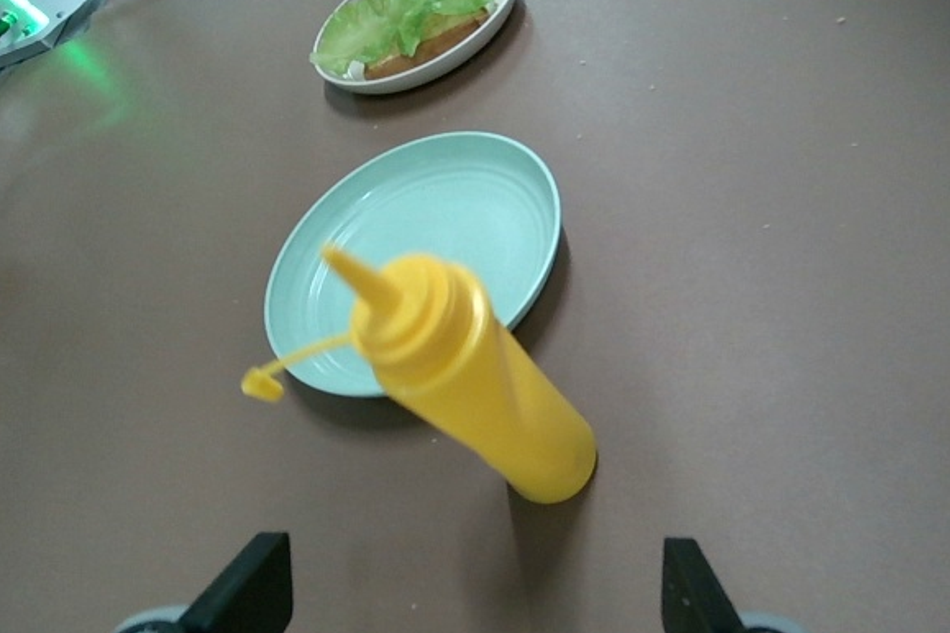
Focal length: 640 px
fingertip move to the bottle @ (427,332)	0.6 in left, 2.1 in up, 0.8 in forward
in-plane offset from the gripper axis to the mint-green plate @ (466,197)	1.0 in left, 4.3 in up
approach-axis distance from fingertips to the mint-green plate	10.7 in
